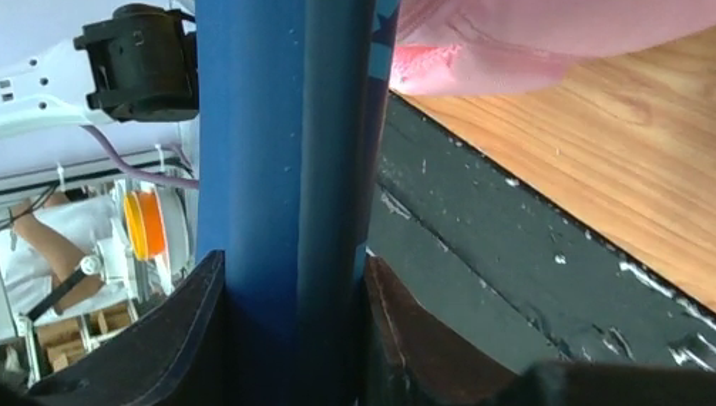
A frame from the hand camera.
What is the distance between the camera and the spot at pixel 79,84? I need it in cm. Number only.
44.5
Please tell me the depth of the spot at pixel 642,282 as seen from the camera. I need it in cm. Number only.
25.9
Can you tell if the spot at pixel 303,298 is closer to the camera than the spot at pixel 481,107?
Yes
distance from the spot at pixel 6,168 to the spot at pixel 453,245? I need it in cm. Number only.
62.9
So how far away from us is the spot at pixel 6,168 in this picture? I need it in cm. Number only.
73.3
